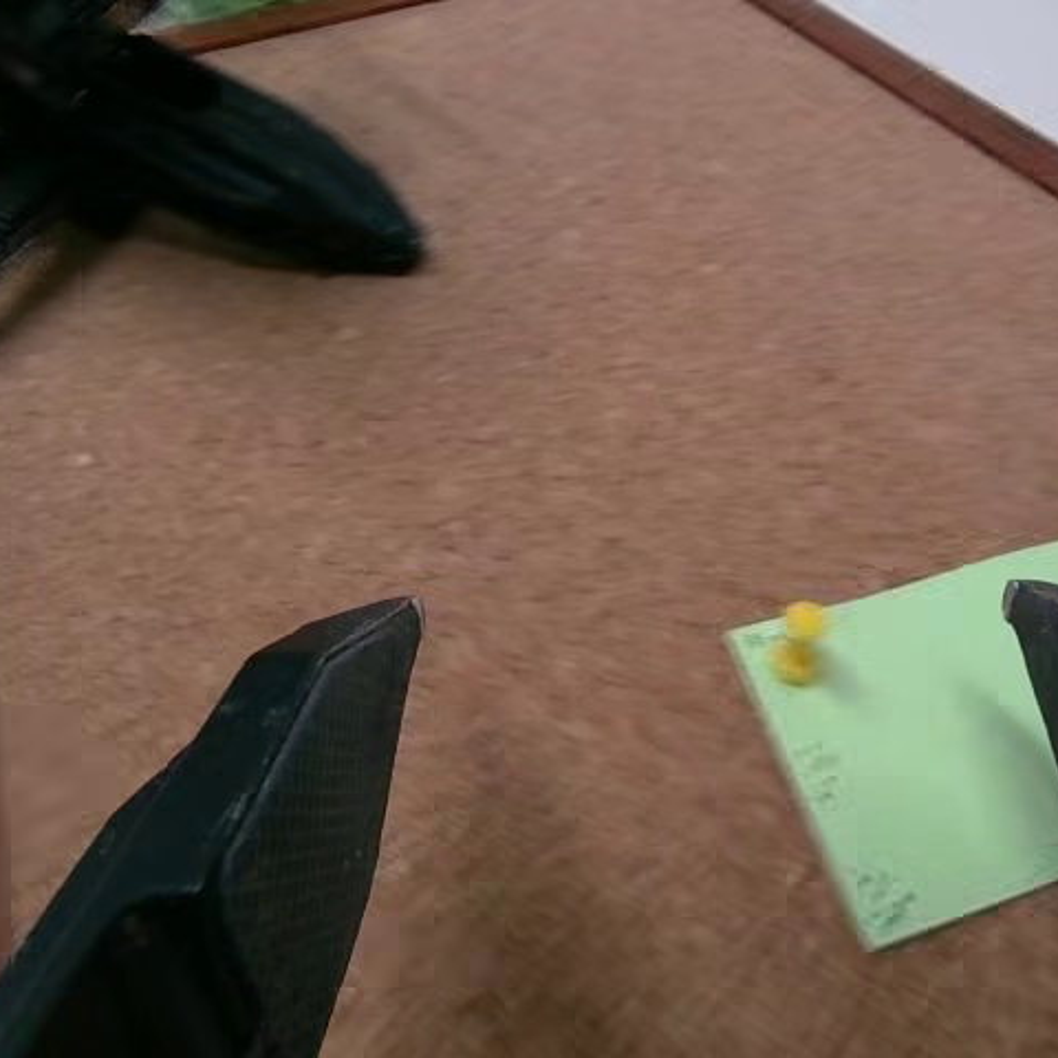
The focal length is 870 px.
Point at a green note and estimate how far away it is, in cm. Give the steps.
Location: (913, 750)
Edges: (940, 575), (1056, 880)
Size in pixels = √((1056 - 940)² + (880 - 575)²) = 326 px
Physical size ≈ 5.1 cm
Distance = focal length × physical size / size in pixels = 870 × 5.1 / 326 = 13.6 cm
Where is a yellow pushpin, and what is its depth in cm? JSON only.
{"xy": [794, 660], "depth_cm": 13.5}
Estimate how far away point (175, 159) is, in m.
0.18
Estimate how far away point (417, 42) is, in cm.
27.9
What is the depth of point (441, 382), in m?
0.18
